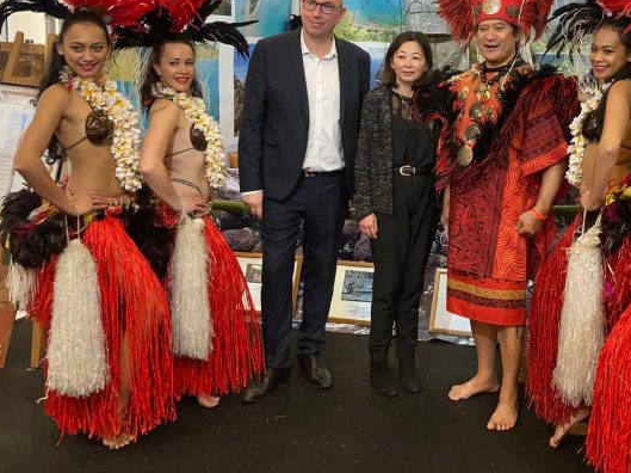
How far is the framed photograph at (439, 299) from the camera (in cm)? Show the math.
Opposite edges: (445, 268), (445, 335)
Physical size ~ 36.6 cm
Size in the image = 335 - 268 = 67 px
Focal length ~ 710 px
Distance from the camera = focal length * physical size / size in the image = 710 * 36.6 / 67 = 387.9 cm
